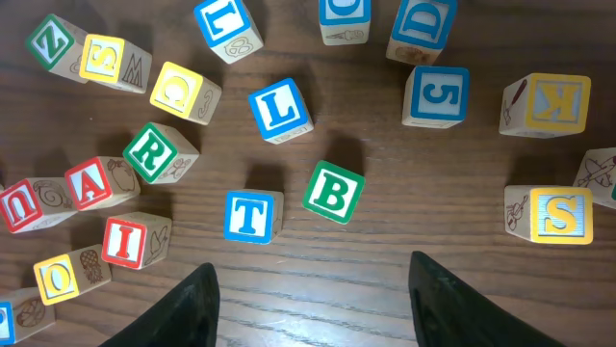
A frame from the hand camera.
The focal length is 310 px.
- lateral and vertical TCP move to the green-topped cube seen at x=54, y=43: left: 174 mm; up: 63 mm
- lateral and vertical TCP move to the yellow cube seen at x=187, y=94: left: 76 mm; up: 34 mm
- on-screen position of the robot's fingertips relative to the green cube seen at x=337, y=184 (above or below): below
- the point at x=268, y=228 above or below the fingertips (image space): above
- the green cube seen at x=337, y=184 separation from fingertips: 95 mm
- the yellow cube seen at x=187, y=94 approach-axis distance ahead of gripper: 128 mm
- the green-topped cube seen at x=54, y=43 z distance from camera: 213 mm
